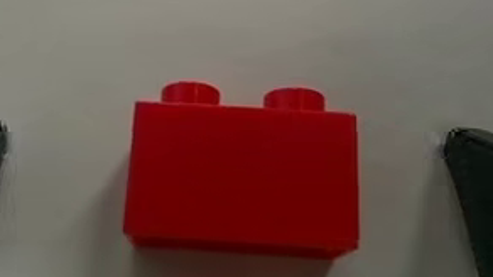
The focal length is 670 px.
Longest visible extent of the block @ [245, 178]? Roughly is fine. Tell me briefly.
Somewhere around 1 inch.
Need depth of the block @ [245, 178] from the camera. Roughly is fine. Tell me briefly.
I'd estimate 3 inches.
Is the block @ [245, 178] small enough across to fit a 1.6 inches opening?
yep
